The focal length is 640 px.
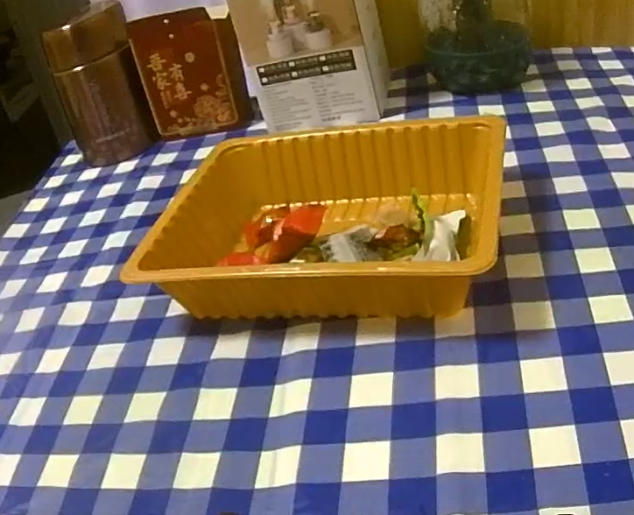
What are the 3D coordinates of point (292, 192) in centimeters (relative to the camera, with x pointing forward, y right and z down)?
(62.2, -2.3, -6.2)

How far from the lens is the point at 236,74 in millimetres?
781

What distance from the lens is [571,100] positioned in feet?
2.248

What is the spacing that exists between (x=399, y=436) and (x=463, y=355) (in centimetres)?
7.6

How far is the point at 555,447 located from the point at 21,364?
1.432 feet

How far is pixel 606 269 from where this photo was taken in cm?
45.4

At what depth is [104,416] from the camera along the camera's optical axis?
0.455m

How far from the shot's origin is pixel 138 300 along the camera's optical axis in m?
0.560

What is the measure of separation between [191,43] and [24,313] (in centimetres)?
35.7

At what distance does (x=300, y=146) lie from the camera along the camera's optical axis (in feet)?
1.972

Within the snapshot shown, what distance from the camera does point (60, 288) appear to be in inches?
23.93

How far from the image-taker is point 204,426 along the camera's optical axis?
0.424m

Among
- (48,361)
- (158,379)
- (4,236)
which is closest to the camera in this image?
(158,379)

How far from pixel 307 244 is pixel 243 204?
11.8 cm

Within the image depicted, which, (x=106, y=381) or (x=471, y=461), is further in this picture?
(x=106, y=381)

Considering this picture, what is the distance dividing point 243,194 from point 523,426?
14.34 inches

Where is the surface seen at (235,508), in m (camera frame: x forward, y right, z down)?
(0.365, -0.050, 0.145)

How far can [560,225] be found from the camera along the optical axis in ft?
1.666

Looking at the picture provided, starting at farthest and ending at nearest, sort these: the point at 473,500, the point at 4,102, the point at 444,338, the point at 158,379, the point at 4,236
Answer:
the point at 4,102 → the point at 4,236 → the point at 158,379 → the point at 444,338 → the point at 473,500

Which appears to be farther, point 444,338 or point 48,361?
point 48,361

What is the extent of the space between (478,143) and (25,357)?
1.413 ft

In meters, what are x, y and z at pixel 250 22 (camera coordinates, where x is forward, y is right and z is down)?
(0.684, -0.077, -0.258)

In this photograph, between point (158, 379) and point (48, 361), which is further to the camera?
point (48, 361)
